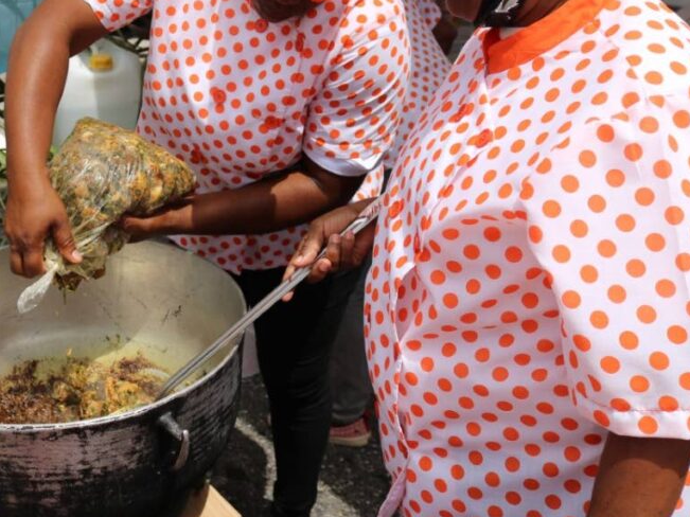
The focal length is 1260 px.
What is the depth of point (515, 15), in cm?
149.9
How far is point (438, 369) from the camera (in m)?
1.57
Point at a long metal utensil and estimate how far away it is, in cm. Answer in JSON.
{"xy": [264, 305], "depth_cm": 172.2}
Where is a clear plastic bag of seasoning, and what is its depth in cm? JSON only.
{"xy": [107, 192], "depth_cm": 186.5}
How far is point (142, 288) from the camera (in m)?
2.05
